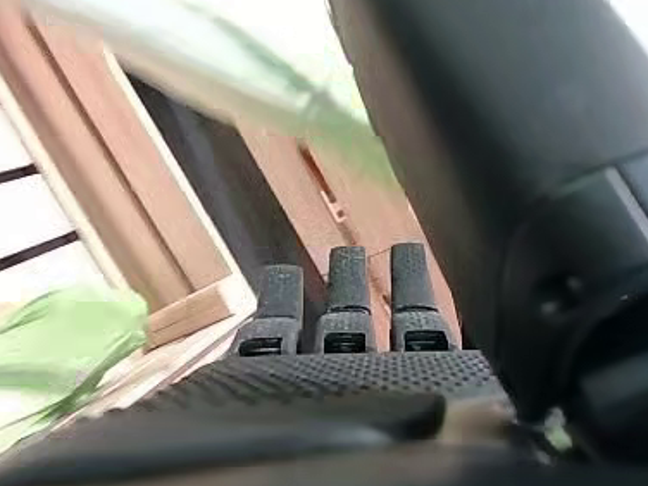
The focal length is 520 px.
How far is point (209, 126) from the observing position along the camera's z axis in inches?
19.53

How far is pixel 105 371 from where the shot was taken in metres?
0.46

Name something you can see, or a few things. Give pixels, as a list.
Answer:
- leek (116, 2)

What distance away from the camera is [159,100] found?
1.664ft

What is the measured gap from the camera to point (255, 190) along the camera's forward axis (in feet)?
1.62
